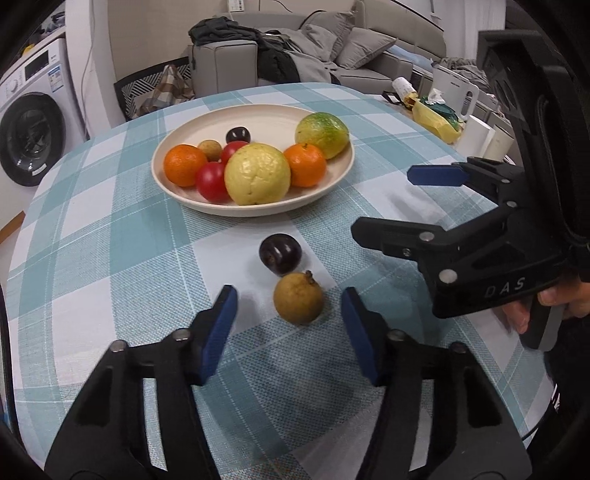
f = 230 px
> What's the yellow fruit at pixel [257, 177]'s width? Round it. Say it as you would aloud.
four centimetres
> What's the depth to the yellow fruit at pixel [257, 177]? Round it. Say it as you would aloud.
fourteen centimetres
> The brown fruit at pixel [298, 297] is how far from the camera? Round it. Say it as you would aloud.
eleven centimetres
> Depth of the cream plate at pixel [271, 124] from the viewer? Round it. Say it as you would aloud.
twenty-six centimetres
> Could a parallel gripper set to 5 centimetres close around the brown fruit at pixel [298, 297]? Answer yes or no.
yes
